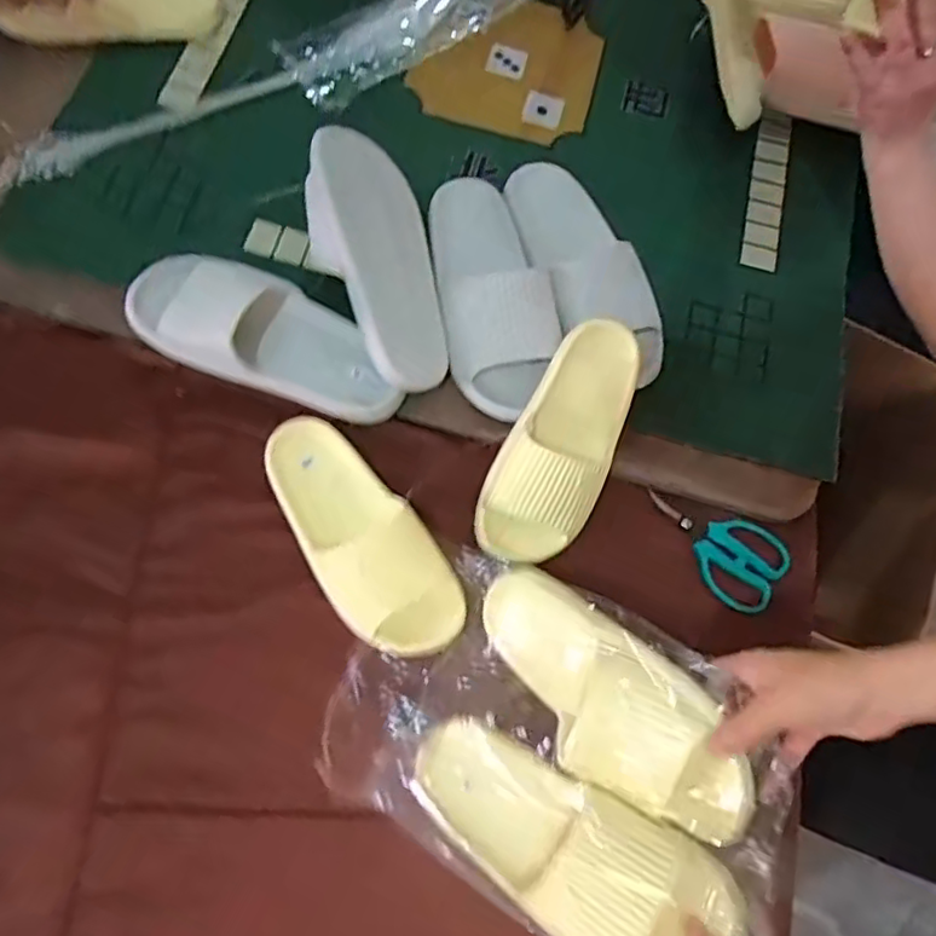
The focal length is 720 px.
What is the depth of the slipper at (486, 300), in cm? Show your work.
Edge pixels: (472, 178), (512, 423)
Actual size across the view ≈ 24.3 cm
Size in pixels = √((512 − 472)² + (423 − 178)²) = 248 px
Distance = focal length × actual size ÷ size in pixels = 720 × 24.3 ÷ 248 = 70.5 cm
